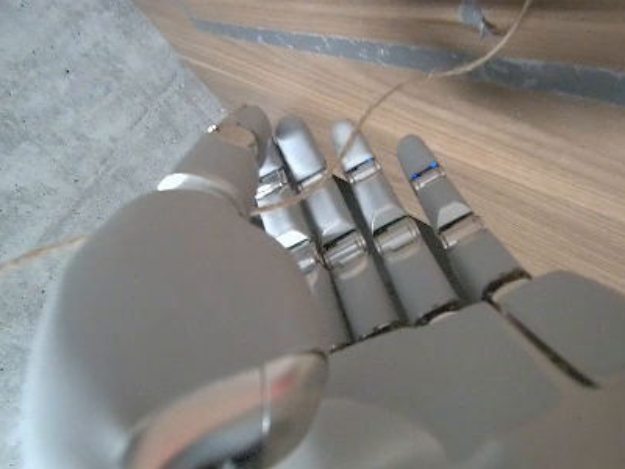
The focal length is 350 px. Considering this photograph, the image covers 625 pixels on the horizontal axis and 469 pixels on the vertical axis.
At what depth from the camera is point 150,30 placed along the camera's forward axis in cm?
66.1

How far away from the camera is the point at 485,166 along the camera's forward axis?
0.888ft

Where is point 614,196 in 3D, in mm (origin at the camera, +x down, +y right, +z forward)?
(-21, 184, 198)

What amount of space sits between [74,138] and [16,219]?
162mm

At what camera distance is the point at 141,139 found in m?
0.718

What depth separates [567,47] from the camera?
0.154m

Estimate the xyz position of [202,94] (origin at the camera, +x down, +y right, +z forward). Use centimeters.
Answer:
(-26.5, -22.4, 75.5)

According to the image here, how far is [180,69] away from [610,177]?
72.3 cm

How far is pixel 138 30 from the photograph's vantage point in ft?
2.136

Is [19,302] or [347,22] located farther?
[19,302]

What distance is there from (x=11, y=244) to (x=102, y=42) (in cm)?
35.9

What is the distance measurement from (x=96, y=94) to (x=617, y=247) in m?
0.759

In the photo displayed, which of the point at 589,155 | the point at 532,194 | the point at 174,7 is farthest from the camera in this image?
the point at 174,7

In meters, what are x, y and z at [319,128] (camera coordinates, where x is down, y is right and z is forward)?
(-0.129, 0.012, 0.471)

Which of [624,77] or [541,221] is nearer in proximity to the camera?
[624,77]

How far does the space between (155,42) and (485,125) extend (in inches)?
25.40

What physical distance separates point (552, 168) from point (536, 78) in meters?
0.068

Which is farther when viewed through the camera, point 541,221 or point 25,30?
point 25,30

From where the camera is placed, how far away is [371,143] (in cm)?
38.9

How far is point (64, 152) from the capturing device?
653 mm

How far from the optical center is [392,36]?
0.232 m

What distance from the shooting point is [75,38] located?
23.87 inches

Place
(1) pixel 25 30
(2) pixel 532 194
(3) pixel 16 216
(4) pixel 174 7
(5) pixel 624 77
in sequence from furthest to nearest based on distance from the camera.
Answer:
1. (3) pixel 16 216
2. (1) pixel 25 30
3. (4) pixel 174 7
4. (2) pixel 532 194
5. (5) pixel 624 77
